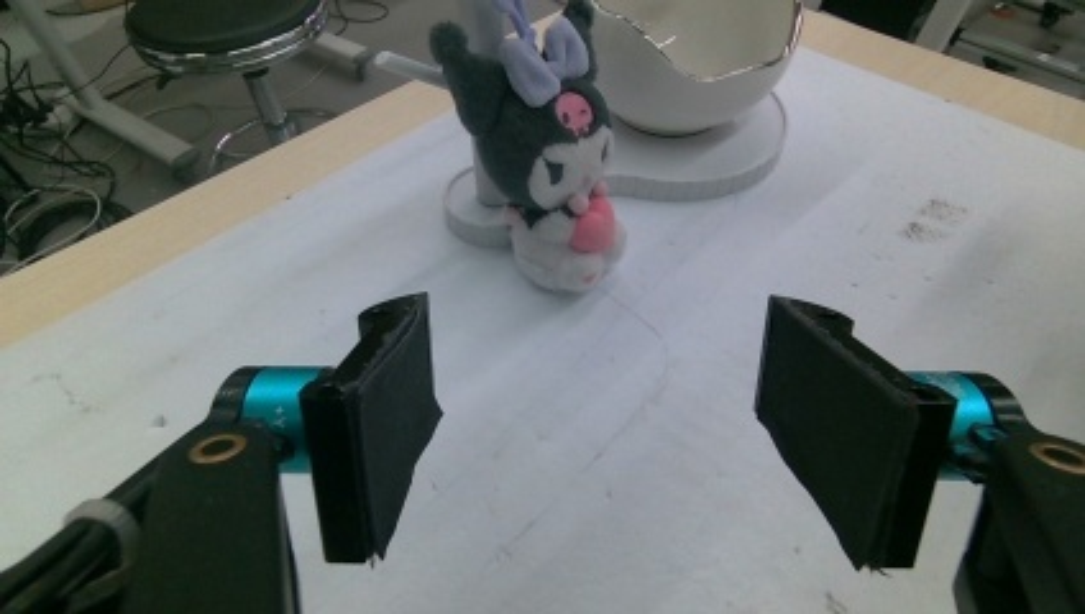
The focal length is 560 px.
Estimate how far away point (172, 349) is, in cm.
26.5
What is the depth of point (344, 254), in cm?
30.4
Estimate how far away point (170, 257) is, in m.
0.321
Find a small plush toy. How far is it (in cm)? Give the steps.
Location: (533, 111)
Opposite edges: (484, 168), (608, 118)
Size in the image = sqrt((608 - 484)**2 + (168 - 118)**2) = 134 px
Real size ~ 5.8 cm
Distance = focal length * real size / size in the image = 560 * 5.8 / 134 = 24.2 cm
